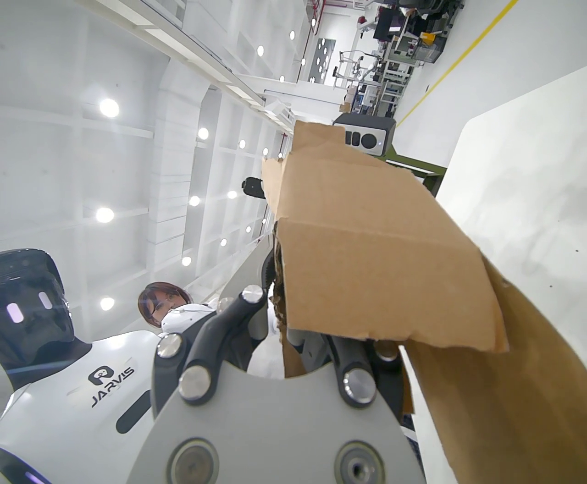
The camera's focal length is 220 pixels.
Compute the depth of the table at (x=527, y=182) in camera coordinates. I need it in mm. 278 mm
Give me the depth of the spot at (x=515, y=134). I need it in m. 0.322 m
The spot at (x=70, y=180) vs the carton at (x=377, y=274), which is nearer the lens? the carton at (x=377, y=274)
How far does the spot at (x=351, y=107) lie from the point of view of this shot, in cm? 389.9 cm
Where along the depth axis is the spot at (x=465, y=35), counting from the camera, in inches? 68.4 in
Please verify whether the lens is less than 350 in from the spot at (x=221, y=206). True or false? true
